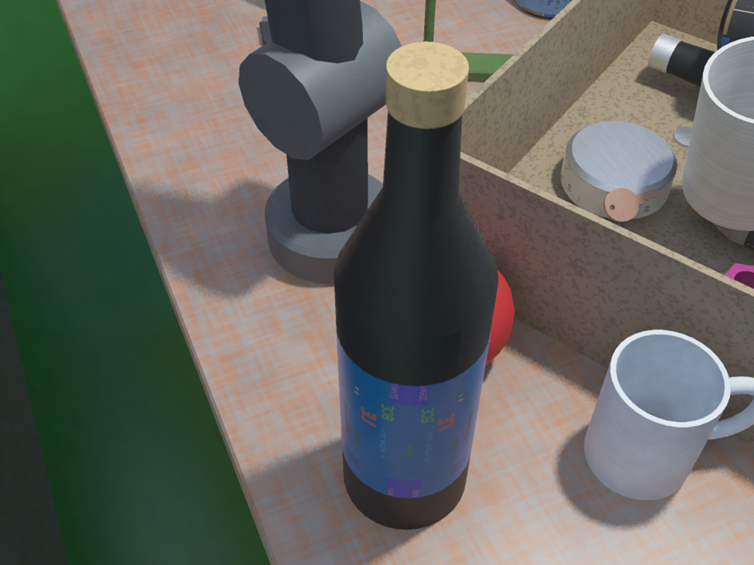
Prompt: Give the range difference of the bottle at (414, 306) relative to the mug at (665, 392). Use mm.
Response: -176 mm

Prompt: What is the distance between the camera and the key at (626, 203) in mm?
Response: 666 mm

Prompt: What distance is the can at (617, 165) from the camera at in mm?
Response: 685 mm

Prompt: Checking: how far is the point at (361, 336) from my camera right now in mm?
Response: 406 mm

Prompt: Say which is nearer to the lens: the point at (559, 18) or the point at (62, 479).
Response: The point at (559, 18)

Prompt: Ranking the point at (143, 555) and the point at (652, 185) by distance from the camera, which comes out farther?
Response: The point at (143, 555)

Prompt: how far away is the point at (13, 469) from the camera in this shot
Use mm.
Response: 1171 mm

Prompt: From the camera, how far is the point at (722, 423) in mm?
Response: 551 mm

